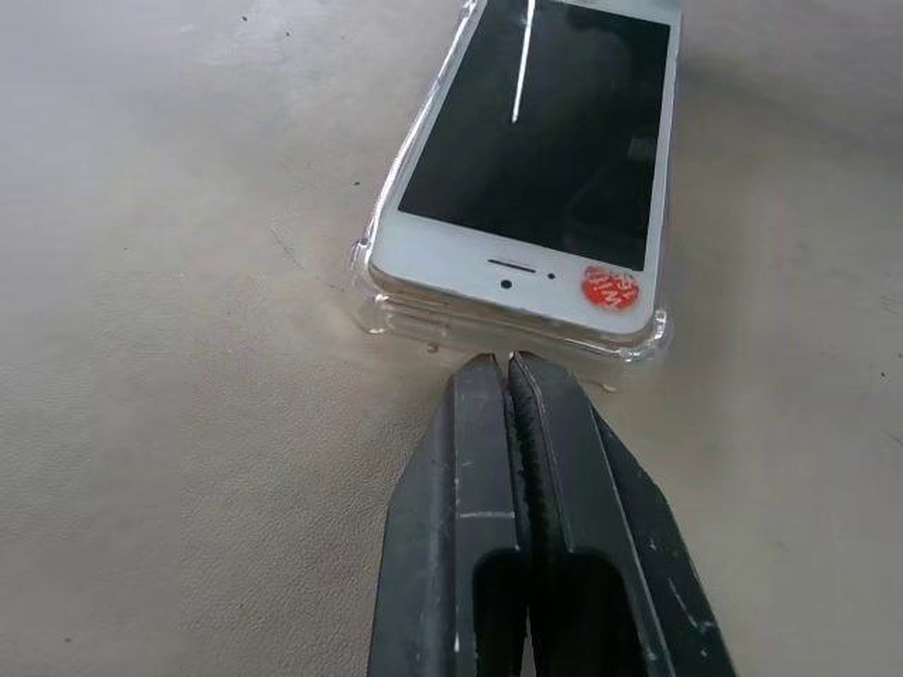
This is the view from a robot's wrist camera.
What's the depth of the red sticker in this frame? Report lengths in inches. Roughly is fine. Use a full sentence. The depth of the red sticker is 4 in.
